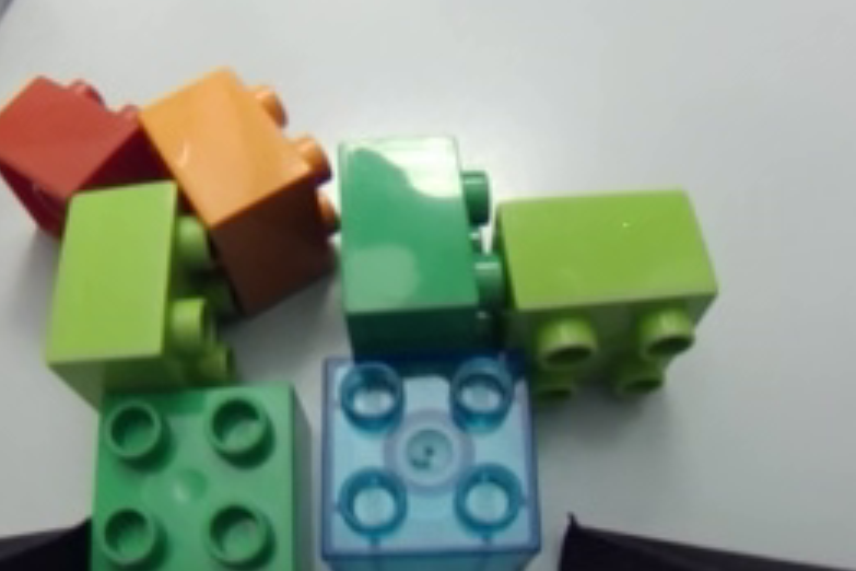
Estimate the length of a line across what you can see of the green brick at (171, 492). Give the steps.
Physical size ≈ 3.2 cm
Edge pixels: (96, 492), (306, 492)
Size in the image = 306 − 96 = 210 px
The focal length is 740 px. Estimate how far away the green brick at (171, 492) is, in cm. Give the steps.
Depth = focal length × physical size ÷ size in the image = 740 × 3.2 ÷ 210 = 11.3 cm
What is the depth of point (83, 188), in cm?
12.0
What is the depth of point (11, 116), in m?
0.129
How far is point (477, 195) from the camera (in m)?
0.111
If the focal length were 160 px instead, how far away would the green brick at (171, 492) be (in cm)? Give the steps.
Depth = focal length × physical size ÷ size in the image = 160 × 3.2 ÷ 210 = 2.4 cm
